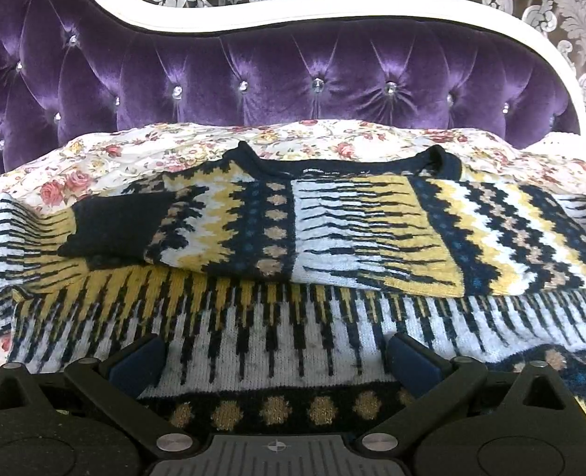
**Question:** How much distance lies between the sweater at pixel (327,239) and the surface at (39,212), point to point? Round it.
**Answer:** I get 22 cm.

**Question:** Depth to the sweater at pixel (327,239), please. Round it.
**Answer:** It's roughly 18 cm from the lens.

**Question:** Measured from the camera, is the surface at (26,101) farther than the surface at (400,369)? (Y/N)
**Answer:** Y

